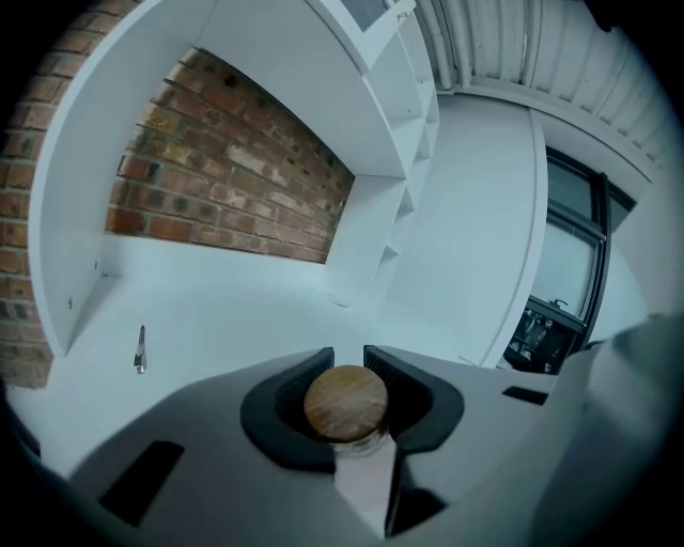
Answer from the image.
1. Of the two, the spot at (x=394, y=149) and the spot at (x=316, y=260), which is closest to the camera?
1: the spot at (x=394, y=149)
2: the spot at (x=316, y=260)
1
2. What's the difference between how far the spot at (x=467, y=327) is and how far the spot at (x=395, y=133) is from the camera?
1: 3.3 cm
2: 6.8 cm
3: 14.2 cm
3
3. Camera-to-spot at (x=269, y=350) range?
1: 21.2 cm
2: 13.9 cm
1
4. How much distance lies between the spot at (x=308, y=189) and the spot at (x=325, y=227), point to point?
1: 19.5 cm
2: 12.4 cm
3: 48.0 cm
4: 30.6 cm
1
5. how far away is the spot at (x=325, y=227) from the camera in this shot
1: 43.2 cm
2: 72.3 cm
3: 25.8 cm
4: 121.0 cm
2
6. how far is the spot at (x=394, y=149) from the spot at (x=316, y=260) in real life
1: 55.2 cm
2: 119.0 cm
1
